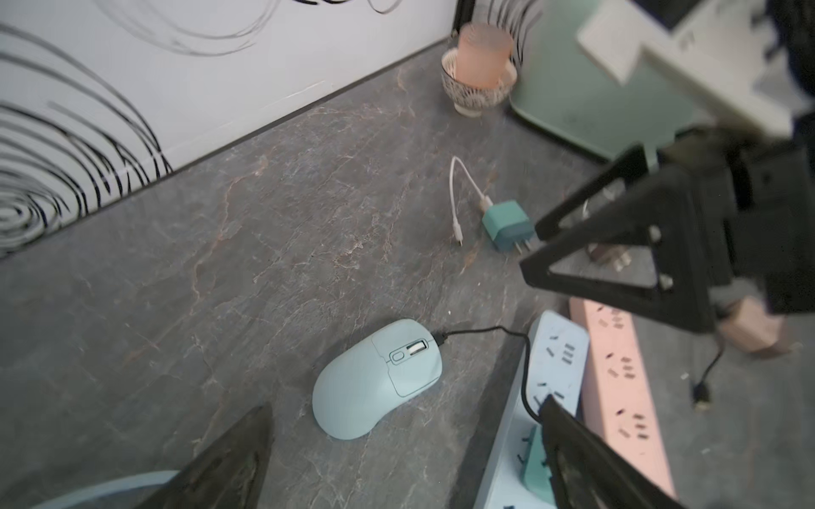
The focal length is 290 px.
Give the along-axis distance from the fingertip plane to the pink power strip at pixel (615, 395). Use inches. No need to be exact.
4 in.

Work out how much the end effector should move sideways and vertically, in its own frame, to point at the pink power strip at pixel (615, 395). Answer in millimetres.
Right 167 mm / down 107 mm.

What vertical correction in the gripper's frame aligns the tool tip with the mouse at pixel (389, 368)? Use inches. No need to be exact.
Down 3 in.

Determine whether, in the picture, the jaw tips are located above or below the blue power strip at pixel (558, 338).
Below.

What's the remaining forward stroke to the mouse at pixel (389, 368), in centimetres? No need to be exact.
10 cm.

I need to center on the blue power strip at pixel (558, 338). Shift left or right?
Right.

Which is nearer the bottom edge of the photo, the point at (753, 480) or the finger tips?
The point at (753, 480).

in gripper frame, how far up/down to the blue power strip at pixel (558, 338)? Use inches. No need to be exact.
Down 3 in.

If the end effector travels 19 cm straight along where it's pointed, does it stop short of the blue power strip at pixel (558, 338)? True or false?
False.

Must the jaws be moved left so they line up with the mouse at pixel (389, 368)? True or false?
True.

